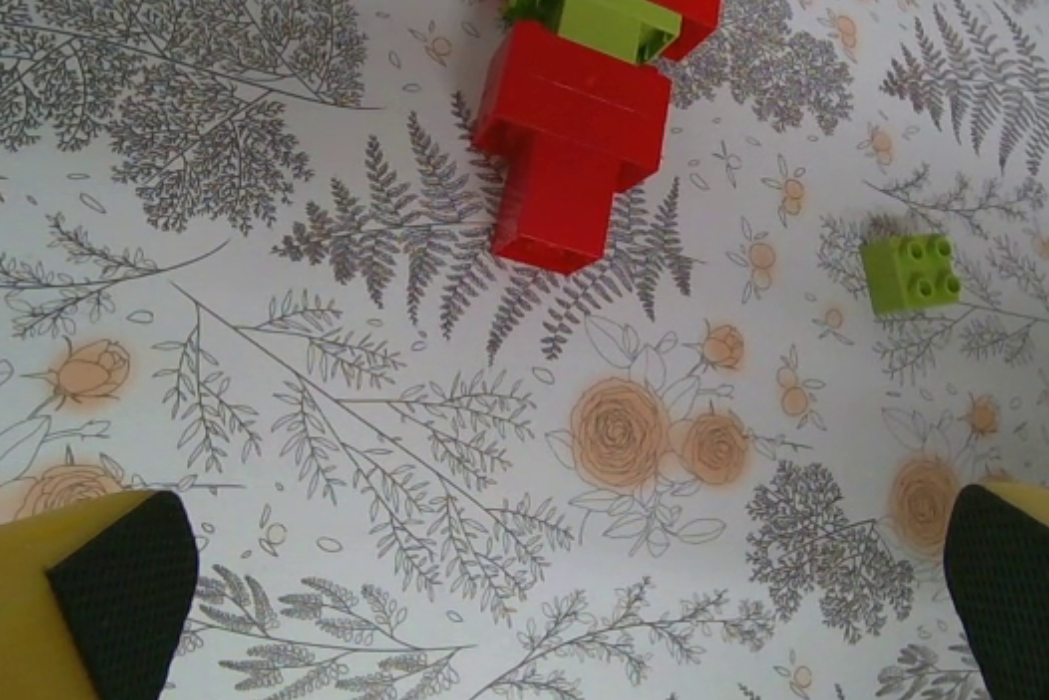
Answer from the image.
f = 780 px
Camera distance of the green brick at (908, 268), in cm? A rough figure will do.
33 centimetres
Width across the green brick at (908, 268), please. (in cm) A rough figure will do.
4 centimetres
